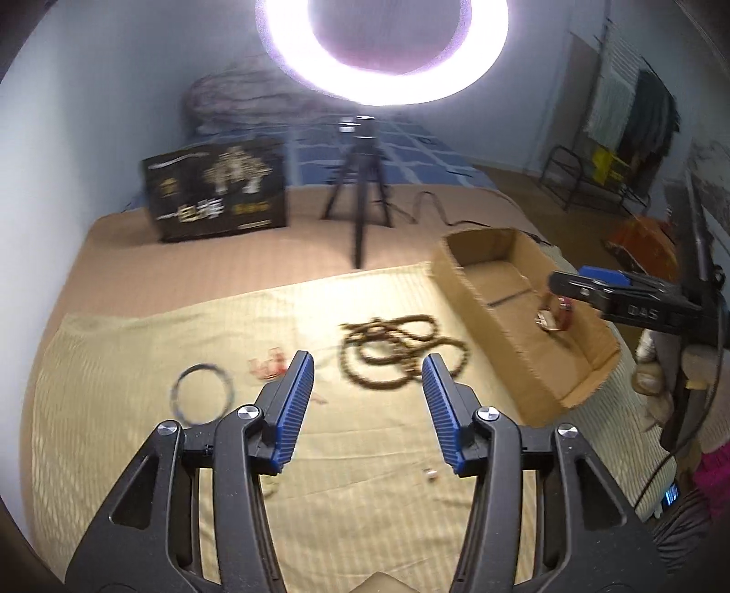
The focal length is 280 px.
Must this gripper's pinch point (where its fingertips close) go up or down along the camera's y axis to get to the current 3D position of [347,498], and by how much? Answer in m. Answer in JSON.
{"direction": "down", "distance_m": 0.142}

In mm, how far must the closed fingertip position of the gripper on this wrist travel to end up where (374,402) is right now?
145

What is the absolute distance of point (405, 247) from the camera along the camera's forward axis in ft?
1.42

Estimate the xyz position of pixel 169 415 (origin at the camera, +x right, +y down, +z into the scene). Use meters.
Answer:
(-0.196, 0.126, 0.208)

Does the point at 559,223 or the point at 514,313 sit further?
the point at 559,223

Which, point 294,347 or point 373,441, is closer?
point 373,441

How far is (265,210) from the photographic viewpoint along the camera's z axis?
0.40 metres

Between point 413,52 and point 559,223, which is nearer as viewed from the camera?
point 413,52

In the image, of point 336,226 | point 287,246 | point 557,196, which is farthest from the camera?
point 557,196

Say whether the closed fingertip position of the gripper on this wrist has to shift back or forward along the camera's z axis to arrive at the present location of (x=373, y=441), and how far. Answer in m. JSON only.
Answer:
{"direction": "forward", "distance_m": 0.097}

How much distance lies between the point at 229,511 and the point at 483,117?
6.659ft

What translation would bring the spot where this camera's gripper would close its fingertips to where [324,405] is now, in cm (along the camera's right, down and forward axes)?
(-3.9, 7.5, 11.6)

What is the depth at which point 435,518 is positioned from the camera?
0.584 feet

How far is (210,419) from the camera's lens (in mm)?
217

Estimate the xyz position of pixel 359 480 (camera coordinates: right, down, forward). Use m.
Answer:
(-0.005, 0.165, 0.201)

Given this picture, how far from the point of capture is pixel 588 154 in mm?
1542

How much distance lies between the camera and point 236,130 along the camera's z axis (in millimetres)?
855

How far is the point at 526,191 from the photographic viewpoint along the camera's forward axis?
1.56 metres

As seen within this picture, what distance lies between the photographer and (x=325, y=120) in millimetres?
949

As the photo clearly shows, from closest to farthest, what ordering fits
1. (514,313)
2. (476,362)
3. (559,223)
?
(476,362) → (514,313) → (559,223)

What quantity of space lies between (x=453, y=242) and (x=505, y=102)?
1.77 meters

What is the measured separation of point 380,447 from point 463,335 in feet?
0.54

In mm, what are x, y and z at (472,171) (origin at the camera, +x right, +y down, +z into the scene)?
(319, -351, 751)

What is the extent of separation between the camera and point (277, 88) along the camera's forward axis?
802 millimetres

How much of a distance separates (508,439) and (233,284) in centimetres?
35.2

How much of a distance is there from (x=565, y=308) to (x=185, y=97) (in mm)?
1236

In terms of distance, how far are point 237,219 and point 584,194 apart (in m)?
2.58
